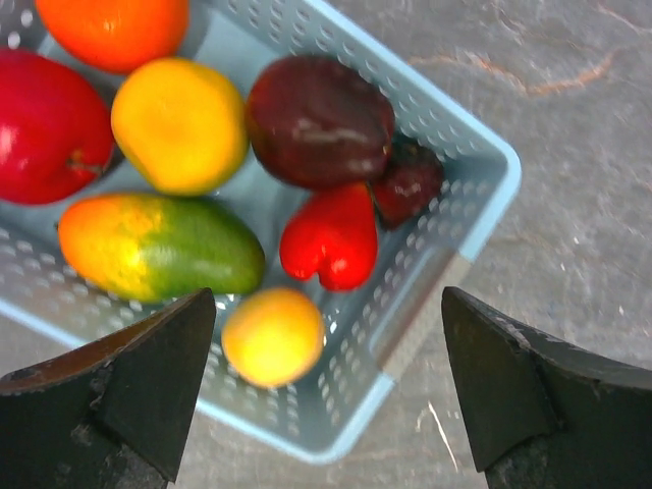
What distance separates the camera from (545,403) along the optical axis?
77 millimetres

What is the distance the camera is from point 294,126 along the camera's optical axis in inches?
8.22

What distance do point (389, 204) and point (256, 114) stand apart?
10.2 cm

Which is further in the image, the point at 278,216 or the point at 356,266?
the point at 278,216

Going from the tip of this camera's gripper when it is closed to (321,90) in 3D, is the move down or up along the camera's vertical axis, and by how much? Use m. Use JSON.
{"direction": "up", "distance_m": 0.100}

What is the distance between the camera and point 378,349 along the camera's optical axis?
0.24 metres

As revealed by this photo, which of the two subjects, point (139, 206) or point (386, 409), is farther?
point (386, 409)

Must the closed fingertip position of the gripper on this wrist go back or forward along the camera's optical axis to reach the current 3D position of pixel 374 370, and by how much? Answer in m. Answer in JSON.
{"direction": "forward", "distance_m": 0.079}

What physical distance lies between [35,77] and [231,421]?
7.98 inches

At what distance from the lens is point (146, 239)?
217mm

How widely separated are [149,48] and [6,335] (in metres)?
0.21

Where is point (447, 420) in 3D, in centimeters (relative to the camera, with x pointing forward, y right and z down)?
(32.7, 9.6, 14.6)

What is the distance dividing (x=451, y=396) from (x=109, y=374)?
0.30 metres

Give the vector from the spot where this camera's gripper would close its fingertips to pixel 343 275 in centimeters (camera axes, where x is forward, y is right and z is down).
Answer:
(9.0, 0.9, 0.0)

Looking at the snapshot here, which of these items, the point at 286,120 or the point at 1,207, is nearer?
the point at 286,120

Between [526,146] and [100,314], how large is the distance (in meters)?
0.32

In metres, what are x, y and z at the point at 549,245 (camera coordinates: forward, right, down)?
(0.322, 0.177, 0.001)

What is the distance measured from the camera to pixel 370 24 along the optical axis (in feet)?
0.92

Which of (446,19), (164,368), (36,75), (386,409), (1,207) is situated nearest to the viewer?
(164,368)

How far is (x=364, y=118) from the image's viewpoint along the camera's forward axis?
0.712 ft

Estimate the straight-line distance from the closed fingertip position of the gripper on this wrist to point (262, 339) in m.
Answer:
0.10

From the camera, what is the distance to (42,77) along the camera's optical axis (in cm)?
19.9

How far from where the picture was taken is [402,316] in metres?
0.23

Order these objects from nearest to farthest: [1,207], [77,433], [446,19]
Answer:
1. [77,433]
2. [1,207]
3. [446,19]

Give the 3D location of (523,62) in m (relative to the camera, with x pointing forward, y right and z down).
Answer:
(0.299, 0.145, -0.138)

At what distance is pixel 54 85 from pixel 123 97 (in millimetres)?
34

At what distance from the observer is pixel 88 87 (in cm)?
21.7
